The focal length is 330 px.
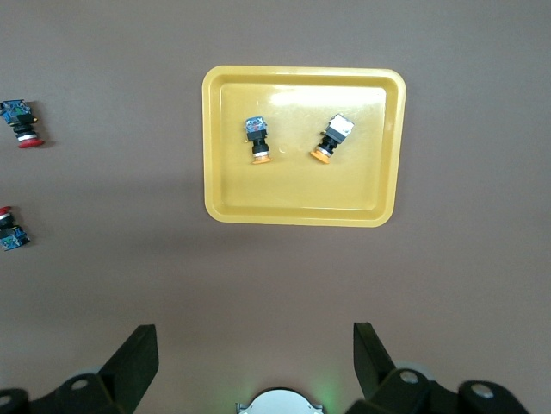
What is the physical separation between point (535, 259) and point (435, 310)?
0.207m

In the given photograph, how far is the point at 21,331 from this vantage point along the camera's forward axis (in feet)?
2.311

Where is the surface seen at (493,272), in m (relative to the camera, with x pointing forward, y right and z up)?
(0.630, 0.413, -0.123)

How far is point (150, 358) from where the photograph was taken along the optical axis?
0.142 m

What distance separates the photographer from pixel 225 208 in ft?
2.014

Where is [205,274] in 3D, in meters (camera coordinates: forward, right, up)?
(0.656, -0.142, -0.130)

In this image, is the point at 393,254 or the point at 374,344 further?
the point at 393,254

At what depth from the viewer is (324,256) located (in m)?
0.637

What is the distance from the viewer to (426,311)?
2.145ft

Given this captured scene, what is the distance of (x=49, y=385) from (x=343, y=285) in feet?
2.248

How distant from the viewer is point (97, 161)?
2.007 feet

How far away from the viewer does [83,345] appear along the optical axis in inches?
27.79

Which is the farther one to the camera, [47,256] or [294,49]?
[47,256]

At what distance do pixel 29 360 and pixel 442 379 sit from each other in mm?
886

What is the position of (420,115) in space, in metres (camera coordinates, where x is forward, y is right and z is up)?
(0.570, 0.246, 0.160)

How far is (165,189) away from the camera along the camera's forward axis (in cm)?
61.9

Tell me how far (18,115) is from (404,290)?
0.766m

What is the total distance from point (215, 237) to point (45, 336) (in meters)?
0.442

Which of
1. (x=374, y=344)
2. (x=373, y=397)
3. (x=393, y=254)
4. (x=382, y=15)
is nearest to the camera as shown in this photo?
(x=373, y=397)

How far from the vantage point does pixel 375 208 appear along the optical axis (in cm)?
60.5

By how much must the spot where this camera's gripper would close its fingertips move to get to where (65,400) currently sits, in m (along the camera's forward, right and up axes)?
(-0.067, -0.052, 0.003)

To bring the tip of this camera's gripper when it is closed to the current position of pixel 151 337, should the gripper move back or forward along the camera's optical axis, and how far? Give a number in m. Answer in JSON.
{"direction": "back", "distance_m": 0.018}

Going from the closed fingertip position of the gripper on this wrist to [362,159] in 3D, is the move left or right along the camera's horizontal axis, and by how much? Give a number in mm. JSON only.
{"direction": "right", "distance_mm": 163}

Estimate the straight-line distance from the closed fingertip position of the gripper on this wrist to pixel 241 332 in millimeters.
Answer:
557

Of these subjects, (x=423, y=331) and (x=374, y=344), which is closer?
(x=374, y=344)

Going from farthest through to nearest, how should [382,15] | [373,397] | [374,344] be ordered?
[382,15] > [374,344] > [373,397]

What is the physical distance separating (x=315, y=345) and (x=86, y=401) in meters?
0.642
